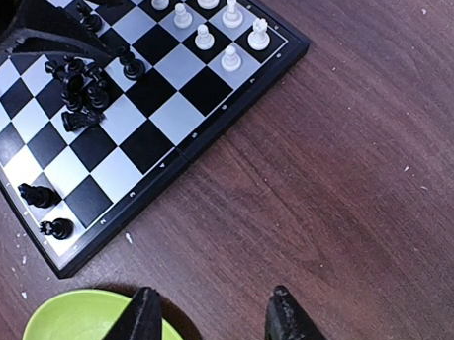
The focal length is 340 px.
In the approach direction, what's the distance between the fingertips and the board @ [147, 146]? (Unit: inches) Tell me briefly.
6.4 inches in the pointing direction.
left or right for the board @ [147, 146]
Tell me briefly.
My answer: left.
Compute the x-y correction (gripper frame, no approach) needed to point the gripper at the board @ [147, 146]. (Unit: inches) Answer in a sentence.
It's 1.9 inches left and 1.3 inches down in the gripper's frame.
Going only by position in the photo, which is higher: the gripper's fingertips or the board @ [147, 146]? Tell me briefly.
In the photo, the board @ [147, 146] appears higher than the gripper's fingertips.
